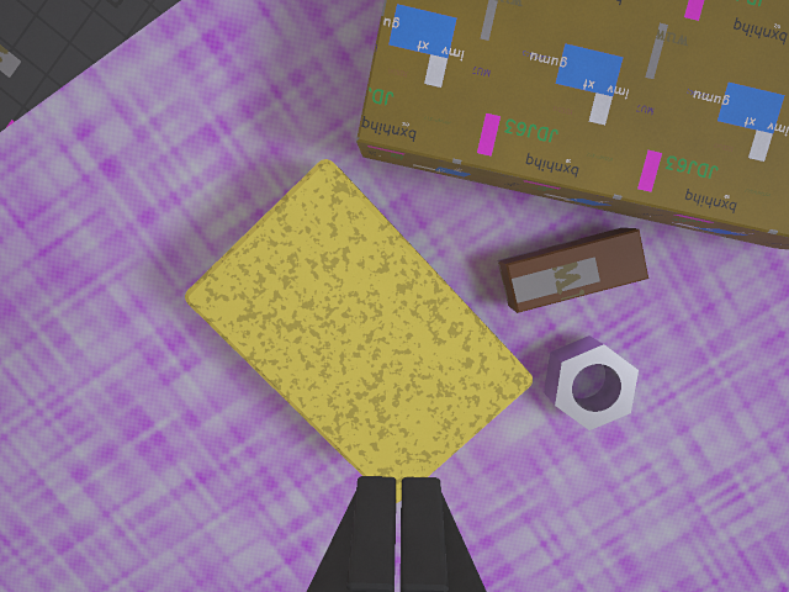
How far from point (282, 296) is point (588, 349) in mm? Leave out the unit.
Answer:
125
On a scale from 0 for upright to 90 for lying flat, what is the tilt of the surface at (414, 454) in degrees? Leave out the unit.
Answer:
90
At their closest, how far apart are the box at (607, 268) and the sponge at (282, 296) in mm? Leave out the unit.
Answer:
12
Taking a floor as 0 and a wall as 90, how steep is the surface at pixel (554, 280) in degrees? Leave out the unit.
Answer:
0
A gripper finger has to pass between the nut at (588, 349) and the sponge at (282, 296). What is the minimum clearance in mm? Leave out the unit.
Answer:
17
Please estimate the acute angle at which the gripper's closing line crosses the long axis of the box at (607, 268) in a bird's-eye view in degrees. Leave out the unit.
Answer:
16
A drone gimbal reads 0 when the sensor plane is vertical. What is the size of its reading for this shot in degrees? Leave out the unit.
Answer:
81
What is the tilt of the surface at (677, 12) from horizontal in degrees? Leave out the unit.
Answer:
0
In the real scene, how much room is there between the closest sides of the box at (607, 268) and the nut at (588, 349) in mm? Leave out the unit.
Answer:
22
